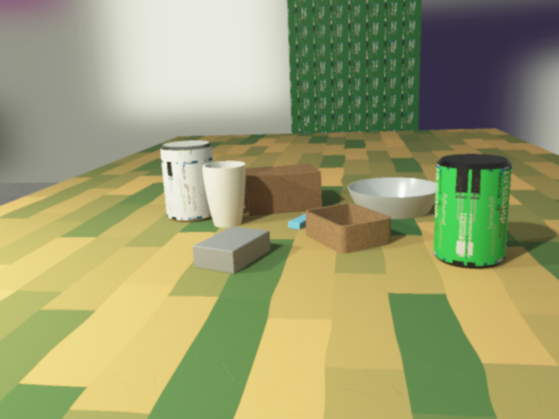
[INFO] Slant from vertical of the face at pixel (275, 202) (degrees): 0 degrees
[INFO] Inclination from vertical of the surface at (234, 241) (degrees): 90 degrees
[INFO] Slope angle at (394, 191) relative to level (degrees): 64 degrees
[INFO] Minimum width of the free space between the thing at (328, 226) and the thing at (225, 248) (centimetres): 6.4 centimeters
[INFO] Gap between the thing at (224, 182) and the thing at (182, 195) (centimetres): 0.9 centimeters
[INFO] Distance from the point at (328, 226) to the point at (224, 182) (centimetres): 16.5 centimeters
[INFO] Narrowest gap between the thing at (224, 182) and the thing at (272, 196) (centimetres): 2.0 centimeters
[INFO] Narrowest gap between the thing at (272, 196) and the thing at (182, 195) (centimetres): 4.7 centimeters
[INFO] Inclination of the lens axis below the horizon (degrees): 15 degrees
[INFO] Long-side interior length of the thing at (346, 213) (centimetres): 8.4 centimeters
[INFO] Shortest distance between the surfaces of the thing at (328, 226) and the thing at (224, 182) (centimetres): 10.0 centimeters
